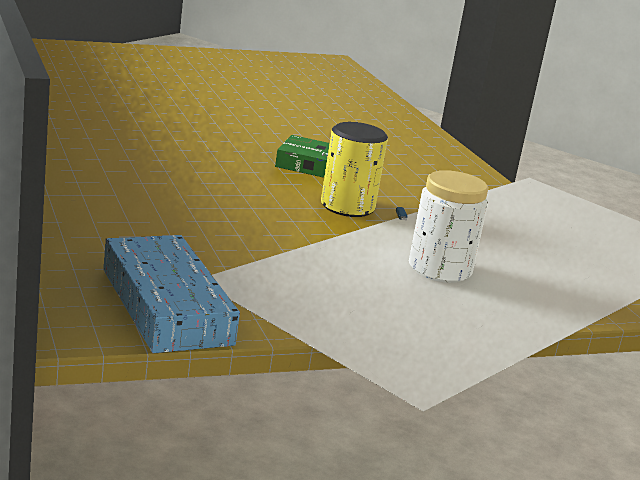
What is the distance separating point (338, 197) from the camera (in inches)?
57.48

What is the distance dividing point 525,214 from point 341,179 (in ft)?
0.963

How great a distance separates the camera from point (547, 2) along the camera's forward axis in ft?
8.976

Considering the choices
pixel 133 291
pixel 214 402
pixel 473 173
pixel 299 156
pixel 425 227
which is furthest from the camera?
pixel 214 402

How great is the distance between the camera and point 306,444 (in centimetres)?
230.1

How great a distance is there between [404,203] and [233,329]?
0.509 meters

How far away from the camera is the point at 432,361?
1139 millimetres

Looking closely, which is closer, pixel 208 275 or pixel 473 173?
pixel 208 275

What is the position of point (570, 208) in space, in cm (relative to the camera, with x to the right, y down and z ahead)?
(36.5, -4.6, 162.5)

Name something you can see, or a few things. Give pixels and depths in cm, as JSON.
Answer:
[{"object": "jar", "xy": [449, 226], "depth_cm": 128.7}]

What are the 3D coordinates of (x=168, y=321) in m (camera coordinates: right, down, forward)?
(-0.145, 0.078, 1.065)

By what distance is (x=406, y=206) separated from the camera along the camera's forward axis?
60.48 inches

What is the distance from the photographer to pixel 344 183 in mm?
1450

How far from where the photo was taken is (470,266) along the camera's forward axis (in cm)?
132.3

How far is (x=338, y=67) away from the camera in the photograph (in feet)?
7.154

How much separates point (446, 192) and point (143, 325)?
393 millimetres

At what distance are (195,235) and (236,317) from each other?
269 mm

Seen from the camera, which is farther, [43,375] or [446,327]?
[446,327]
